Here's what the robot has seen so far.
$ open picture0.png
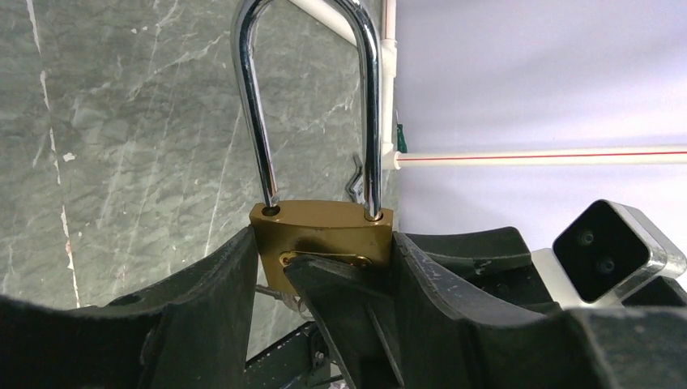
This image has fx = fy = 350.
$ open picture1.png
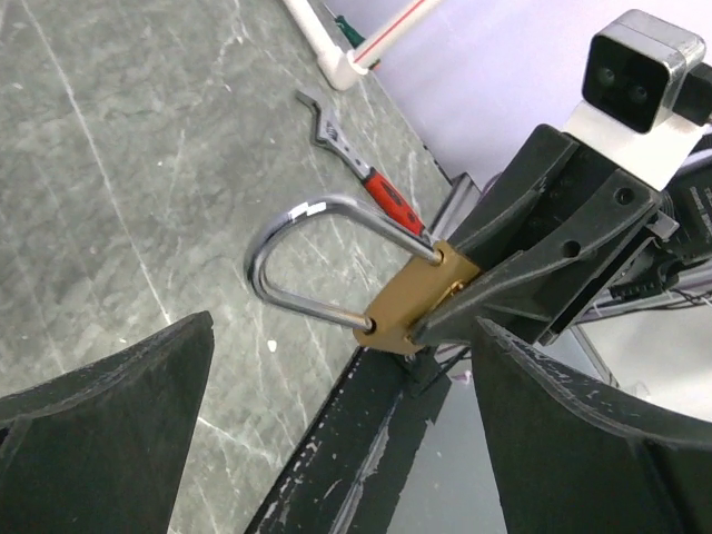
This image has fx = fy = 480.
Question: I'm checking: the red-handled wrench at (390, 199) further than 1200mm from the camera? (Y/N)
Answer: N.

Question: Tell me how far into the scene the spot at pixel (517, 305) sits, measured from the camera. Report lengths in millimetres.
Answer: 228mm.

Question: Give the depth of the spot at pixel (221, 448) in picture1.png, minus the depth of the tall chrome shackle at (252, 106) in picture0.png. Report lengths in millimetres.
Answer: 248mm.

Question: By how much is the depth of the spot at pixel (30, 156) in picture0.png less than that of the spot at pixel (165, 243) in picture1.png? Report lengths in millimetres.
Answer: 139mm.

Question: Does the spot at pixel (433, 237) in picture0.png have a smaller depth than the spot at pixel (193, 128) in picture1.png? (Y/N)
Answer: Y.

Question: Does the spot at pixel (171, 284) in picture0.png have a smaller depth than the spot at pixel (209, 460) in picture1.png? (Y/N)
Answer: Y.

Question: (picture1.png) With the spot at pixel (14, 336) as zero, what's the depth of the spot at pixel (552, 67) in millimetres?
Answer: 337mm.

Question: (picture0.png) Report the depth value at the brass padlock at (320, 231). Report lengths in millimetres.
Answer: 132mm.

